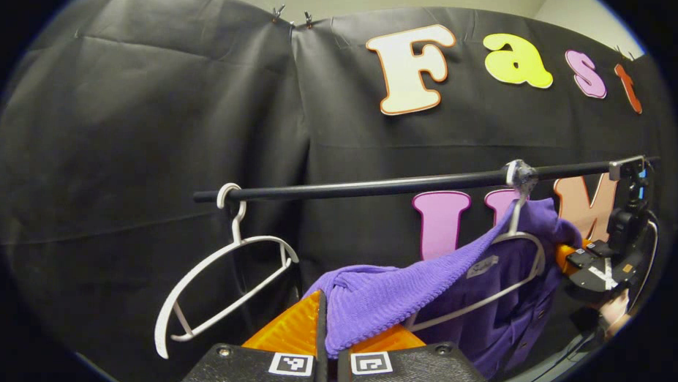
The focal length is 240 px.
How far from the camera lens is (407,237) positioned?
2.057 ft

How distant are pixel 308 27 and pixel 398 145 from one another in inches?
25.95

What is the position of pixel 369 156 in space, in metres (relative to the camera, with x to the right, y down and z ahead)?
(0.087, -0.110, 0.644)

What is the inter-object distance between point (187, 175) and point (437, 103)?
0.626m

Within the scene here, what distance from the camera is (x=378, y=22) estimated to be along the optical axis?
59.8 cm

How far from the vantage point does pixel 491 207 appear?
52.7cm

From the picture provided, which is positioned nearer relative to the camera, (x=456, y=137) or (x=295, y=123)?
(x=456, y=137)

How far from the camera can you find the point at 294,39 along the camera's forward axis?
713 mm

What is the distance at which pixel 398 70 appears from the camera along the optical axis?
0.582 m

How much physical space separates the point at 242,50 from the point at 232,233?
53.6cm

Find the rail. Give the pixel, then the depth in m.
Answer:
(377, 186), 0.238 m

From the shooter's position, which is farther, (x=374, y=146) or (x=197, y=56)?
(x=374, y=146)

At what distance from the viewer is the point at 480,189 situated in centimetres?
54.4

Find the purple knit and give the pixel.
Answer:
(392, 293)

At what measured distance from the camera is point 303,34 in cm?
71.1

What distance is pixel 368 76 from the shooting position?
24.69 inches

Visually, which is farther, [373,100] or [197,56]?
[373,100]

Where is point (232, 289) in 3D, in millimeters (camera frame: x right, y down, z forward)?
(-217, 233, 409)

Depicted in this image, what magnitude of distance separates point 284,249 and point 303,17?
974mm
